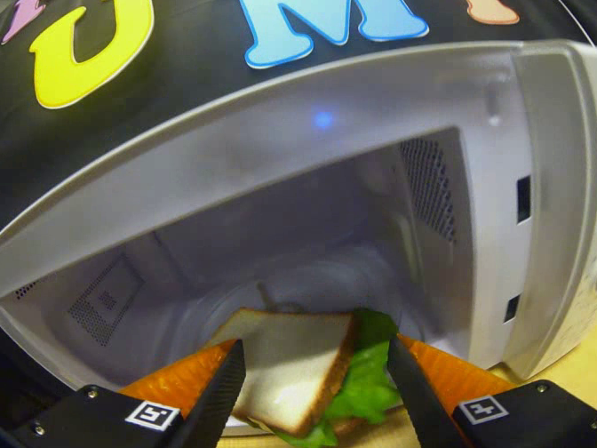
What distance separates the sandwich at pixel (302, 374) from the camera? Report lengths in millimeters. 160 mm
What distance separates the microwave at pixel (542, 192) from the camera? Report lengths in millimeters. 85 mm
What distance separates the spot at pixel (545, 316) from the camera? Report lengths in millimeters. 103 mm
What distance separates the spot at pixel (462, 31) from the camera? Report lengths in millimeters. 355 mm
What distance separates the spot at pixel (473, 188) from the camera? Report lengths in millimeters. 93 mm
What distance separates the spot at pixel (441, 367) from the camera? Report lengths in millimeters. 96 mm
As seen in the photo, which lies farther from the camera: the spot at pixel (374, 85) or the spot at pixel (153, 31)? the spot at pixel (153, 31)
